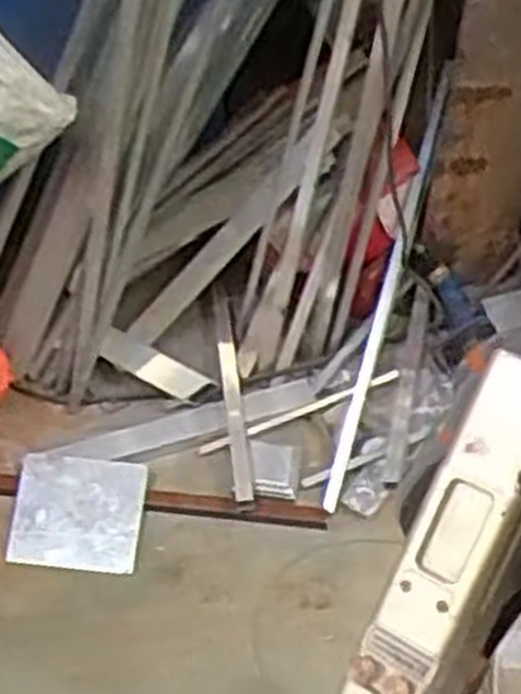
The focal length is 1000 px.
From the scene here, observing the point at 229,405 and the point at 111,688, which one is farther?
the point at 229,405

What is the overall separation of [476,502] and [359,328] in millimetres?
1432

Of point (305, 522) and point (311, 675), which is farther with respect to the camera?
point (305, 522)

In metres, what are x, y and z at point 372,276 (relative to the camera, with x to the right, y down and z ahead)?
(0.188, -0.112, 1.716)

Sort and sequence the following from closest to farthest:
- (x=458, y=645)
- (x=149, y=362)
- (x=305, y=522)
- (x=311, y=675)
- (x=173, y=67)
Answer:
1. (x=458, y=645)
2. (x=311, y=675)
3. (x=305, y=522)
4. (x=149, y=362)
5. (x=173, y=67)

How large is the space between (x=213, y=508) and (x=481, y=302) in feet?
1.911

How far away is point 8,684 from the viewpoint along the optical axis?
1360 mm

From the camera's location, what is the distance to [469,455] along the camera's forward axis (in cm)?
32.6

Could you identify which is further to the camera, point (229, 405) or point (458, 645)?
point (229, 405)

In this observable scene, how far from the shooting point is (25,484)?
5.100ft

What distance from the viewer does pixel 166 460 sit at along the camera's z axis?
1.597 m

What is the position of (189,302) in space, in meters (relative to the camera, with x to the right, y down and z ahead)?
(-0.122, -0.070, 1.774)

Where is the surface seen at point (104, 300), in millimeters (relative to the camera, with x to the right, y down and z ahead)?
(-273, -75, 1809)

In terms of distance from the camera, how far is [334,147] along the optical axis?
1683mm

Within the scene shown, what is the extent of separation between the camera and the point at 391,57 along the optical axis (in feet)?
5.269

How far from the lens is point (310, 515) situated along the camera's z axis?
151.9 centimetres

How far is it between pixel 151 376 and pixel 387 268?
431mm

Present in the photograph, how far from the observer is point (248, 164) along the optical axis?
1.827 meters

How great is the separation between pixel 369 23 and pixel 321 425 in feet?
2.193

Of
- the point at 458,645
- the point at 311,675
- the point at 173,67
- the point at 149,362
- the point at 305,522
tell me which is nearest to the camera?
the point at 458,645

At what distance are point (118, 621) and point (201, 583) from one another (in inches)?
5.36

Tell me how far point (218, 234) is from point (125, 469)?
460 mm

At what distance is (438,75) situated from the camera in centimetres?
156.5
